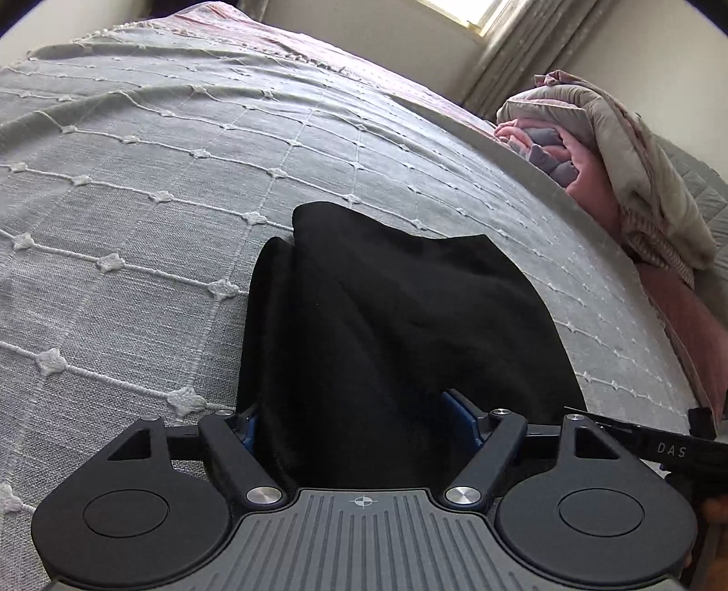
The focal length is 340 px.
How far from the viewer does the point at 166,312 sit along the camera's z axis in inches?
5.97

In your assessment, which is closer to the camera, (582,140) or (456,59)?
(582,140)

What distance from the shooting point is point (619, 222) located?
0.802m

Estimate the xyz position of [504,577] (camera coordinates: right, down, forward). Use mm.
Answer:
(21, 41, 37)

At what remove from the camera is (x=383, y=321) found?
17.8 centimetres

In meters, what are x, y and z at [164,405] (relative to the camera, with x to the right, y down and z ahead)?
(-0.087, 0.040, 0.125)

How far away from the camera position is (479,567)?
0.040 m

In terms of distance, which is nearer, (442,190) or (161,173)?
(161,173)

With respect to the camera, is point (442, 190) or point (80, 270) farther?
point (442, 190)

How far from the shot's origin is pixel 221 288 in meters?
0.175

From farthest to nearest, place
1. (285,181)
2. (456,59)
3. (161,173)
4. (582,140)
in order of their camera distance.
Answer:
1. (456,59)
2. (582,140)
3. (285,181)
4. (161,173)

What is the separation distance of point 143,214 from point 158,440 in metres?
0.166

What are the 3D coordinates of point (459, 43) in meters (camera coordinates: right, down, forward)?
(0.631, -1.814, 1.686)

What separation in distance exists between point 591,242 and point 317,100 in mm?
775

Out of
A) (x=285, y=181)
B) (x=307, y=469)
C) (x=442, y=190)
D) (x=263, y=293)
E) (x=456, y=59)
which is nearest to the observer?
(x=307, y=469)

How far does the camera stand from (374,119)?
19.51 inches

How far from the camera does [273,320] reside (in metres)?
0.160

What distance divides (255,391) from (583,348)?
0.364m

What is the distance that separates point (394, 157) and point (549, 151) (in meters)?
0.742

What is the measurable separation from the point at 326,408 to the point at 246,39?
0.933m

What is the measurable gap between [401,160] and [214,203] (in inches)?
11.25

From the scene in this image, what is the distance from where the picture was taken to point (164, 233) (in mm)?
178

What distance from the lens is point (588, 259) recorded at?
0.638m
